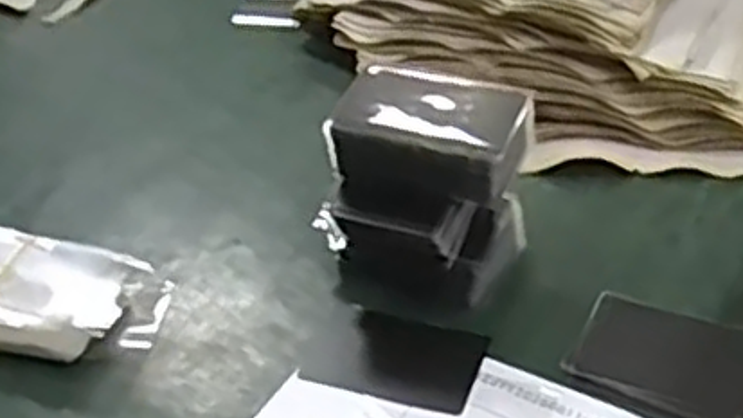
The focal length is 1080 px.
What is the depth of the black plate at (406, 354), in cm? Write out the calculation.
Endpoints: (311, 344), (474, 381)
Actual span ≈ 8.3 cm
Span in the image = sqrt((474 - 311)^2 + (381 - 344)^2) = 167 px
Distance = focal length * actual span / span in the image = 1080 * 8.3 / 167 = 53.7 cm
